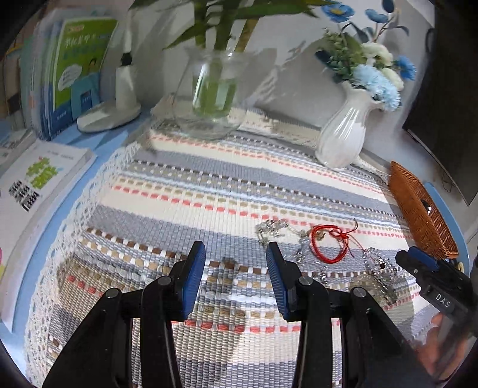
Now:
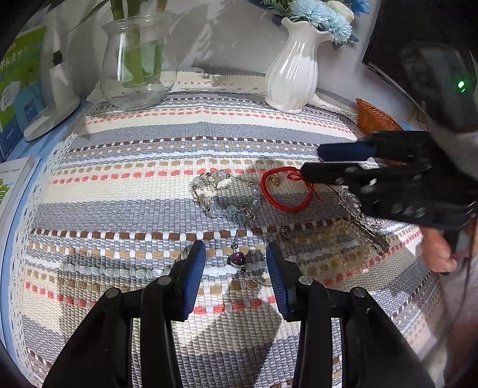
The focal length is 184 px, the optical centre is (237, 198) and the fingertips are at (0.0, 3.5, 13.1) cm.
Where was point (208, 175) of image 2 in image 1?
[271, 222]
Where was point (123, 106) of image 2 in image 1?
[189, 131]
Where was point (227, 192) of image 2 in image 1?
[284, 239]
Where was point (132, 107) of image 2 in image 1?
[197, 134]
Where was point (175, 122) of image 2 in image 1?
[241, 163]
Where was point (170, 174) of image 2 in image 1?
[239, 214]
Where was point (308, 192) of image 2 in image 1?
[343, 248]
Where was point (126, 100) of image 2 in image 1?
[192, 125]
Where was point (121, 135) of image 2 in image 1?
[189, 162]
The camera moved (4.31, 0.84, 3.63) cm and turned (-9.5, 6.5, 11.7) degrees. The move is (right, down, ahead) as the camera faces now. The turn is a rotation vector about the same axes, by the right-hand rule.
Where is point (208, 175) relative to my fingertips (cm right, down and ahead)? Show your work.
In image 1: (271, 222)
Lens distortion: small
With the camera's turn undone = (271, 222) rotated by (9.5, -6.5, -11.7) degrees = (251, 186)
Parallax in x = 251 - 208 = 43 px
Pixels from centre = 251 - 237 = 14 px
Depth = (focal length * move right - pixels from centre * move ahead) / parallax = (184 * 4.31 - 14 * 3.63) / 43 = (793.04 - 50.82) / 43 = 742.22 / 43 = 17.3 cm
Right of the camera = (x - centre x) * depth / focal length = (208 - 237) * 17.3 / 184 = -2.7 cm
Down from the camera = (y - centre y) * depth / focal length = (175 - 198) * 17.3 / 184 = -2.2 cm
From the fingertips = (right, down, depth) - fingertips = (-2.7, -2.2, 17.3) - (0.0, 3.5, 13.1) = (-2.7, -5.7, 4.2) cm
Between the fingers? no
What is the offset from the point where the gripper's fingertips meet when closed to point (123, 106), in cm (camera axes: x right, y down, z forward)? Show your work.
In image 1: (189, 131)
Lens distortion: too large to triangulate
Depth by eye ≈ 22.0 cm
Right of the camera ≈ -17.8 cm
Down from the camera ≈ -14.4 cm
From the fingertips = (right, down, depth) - fingertips = (-17.8, -14.4, 22.0) - (0.0, 3.5, 13.1) = (-17.8, -17.9, 8.9) cm
Between the fingers? no
